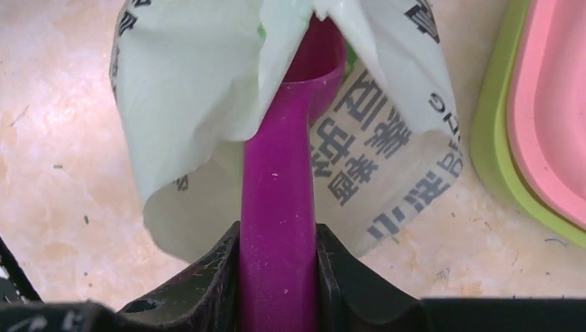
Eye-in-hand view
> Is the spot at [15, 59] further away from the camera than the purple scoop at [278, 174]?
Yes
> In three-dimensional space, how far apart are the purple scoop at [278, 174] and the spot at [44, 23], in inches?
Approximately 11.2 inches.
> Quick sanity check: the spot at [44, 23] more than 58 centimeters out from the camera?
No
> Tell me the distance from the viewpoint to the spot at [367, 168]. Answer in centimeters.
16.4 centimeters.
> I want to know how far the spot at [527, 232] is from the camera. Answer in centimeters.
Around 31.8 centimeters.
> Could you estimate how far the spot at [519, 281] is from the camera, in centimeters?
Looks like 31.4 centimeters.
